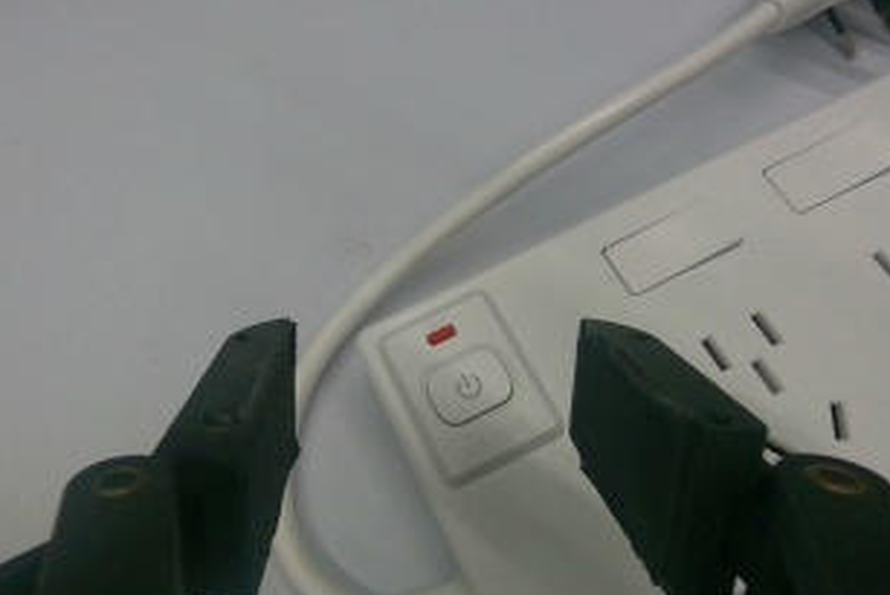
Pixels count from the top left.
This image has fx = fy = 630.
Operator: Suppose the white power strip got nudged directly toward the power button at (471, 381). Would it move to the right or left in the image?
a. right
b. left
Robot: b
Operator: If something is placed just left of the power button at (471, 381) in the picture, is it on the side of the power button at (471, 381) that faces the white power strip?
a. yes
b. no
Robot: b
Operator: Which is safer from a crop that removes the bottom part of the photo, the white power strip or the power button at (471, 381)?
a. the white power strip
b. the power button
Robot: a
